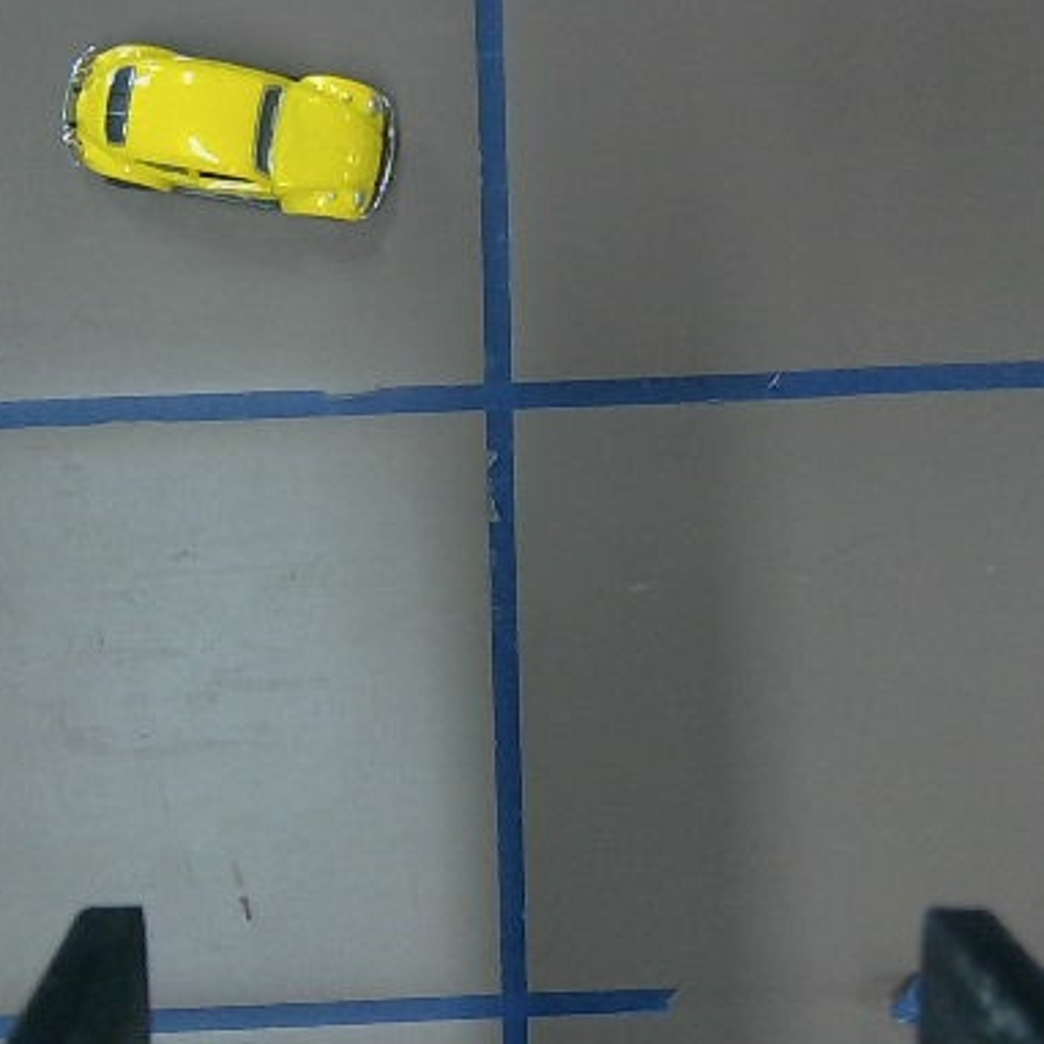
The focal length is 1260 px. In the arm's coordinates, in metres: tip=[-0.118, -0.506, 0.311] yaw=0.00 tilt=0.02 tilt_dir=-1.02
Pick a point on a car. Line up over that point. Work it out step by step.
Car: at (159, 121)
Going straight down, the gripper lands at: (452, 535)
Offset right in the image ≈ -0.100 m
Offset up in the image ≈ 0.149 m
Image right, in the arm's axes = (cos(yaw), sin(yaw)) = (cos(0.00), sin(0.00)) = (1.000, 0.000)
Image up, in the arm's axes = (-sin(yaw), cos(yaw)) = (0.000, 1.000)
Move = offset right · image right + offset up · image up = -0.100 · (1.000, 0.000) + 0.149 · (0.000, 1.000) = (-0.100, 0.149) m
New position = tip + move = (-0.118, -0.506) + (-0.100, 0.149) = (-0.218, -0.357) m
Length of the move = √((-0.100)² + 0.149²) = 0.179 m
Lined up already (within 0.02 m)? 0.179 ≥ 0.02, so no
